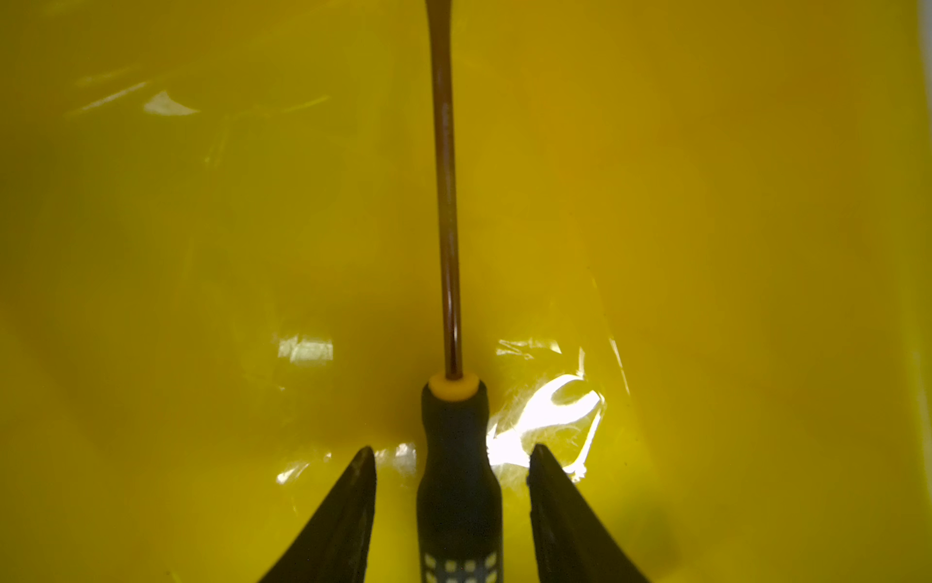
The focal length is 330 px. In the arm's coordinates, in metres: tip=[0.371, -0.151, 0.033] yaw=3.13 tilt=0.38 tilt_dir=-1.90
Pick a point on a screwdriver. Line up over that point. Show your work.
Screwdriver: pixel (457, 490)
Where the gripper would land: (452, 470)
Gap right in the image ≈ 0.000 m
Gap up in the image ≈ 0.003 m
Image right, in the arm's axes = (cos(yaw), sin(yaw)) = (cos(3.13), sin(3.13)) = (-1.000, 0.012)
Image up, in the arm's axes = (-sin(yaw), cos(yaw)) = (-0.012, -1.000)
Move = gap right * image right + gap up * image up = 0.000 * (-1.000, 0.012) + 0.003 * (-0.012, -1.000) = (0.000, -0.003) m
Goal = tip + move = (0.371, -0.151) + (0.000, -0.003) = (0.371, -0.154) m
Length of the move = sqrt(0.000^2 + (-0.003)^2) = 0.003 m
Lined up before the move (within 0.02 m)? 0.003 < 0.02, so yes
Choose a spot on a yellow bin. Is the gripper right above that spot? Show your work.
Yellow bin: pixel (254, 183)
Where the gripper would land: (452, 470)
Gap right in the image ≈ -0.051 m
Gap up in the image ≈ 0.076 m
Image right, in the arm's axes = (cos(yaw), sin(yaw)) = (cos(3.13), sin(3.13)) = (-1.000, 0.012)
Image up, in the arm's axes = (-sin(yaw), cos(yaw)) = (-0.012, -1.000)
Move = gap right * image right + gap up * image up = -0.051 * (-1.000, 0.012) + 0.076 * (-0.012, -1.000) = (0.050, -0.077) m
Goal = tip + move = (0.371, -0.151) + (0.050, -0.077) = (0.421, -0.228) m
Length of the move = sqrt(0.050^2 + (-0.077)^2) = 0.092 m
Lined up (within 0.02 m)? 0.092 >= 0.02, so no
